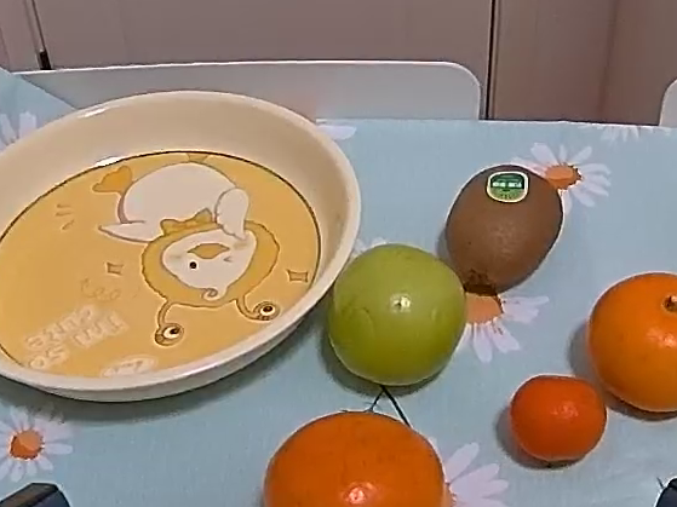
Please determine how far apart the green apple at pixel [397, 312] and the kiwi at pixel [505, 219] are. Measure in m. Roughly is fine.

About 0.08 m

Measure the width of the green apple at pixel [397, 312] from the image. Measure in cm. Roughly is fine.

About 5 cm

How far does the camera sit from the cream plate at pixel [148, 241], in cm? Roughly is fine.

About 42 cm

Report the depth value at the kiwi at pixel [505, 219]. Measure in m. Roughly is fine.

About 0.39 m

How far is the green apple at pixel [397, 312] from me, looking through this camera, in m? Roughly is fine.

About 0.34 m

